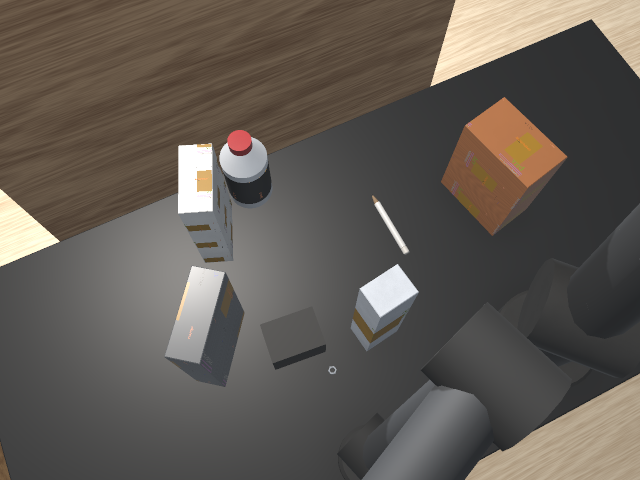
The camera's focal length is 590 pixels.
Query: Let me check the distance from the box at (206, 327) to the block at (293, 338).
Result: From the box at (206, 327) to the block at (293, 338) it is 15.2 centimeters.
Query: Work out whether the bottle at (246, 170) or the box at (206, 327) is the more distant one.
Result: Between the bottle at (246, 170) and the box at (206, 327), the one lying at greater depth is the bottle.
Query: The point at (298, 416) and the point at (493, 10): which of them is farther from the lens?
Result: Of the point at (298, 416) and the point at (493, 10), the one sitting further away is the point at (493, 10).
